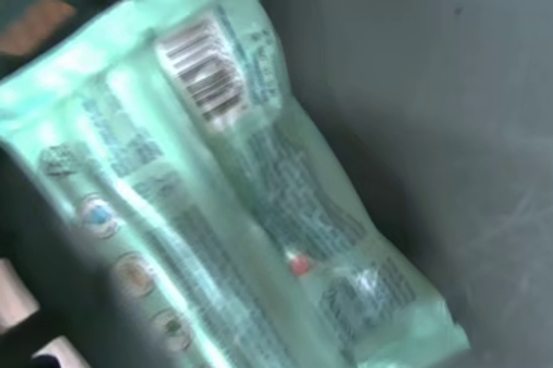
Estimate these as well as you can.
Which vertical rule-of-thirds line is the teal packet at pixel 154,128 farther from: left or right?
right

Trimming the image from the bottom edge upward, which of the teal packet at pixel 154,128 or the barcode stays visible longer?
the barcode

